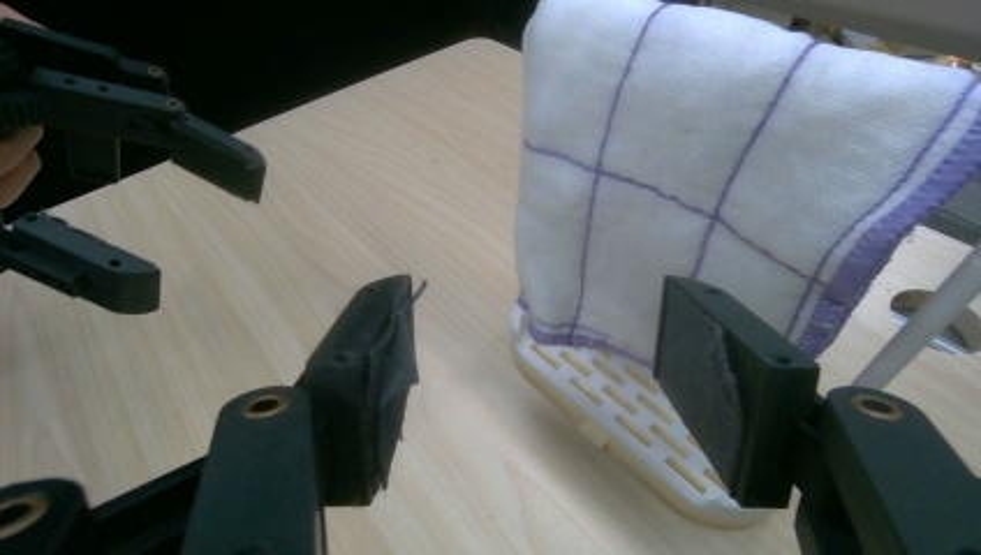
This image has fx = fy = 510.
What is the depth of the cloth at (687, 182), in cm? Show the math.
Physical size ≈ 12.6 cm
Endpoints: (521, 176), (951, 193)
Size in pixels = √((951 − 521)² + (193 − 176)²) = 430 px
Depth = focal length × physical size ÷ size in pixels = 510 × 12.6 ÷ 430 = 14.9 cm
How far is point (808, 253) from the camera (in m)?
0.14
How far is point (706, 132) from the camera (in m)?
0.14
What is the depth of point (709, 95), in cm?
14.1
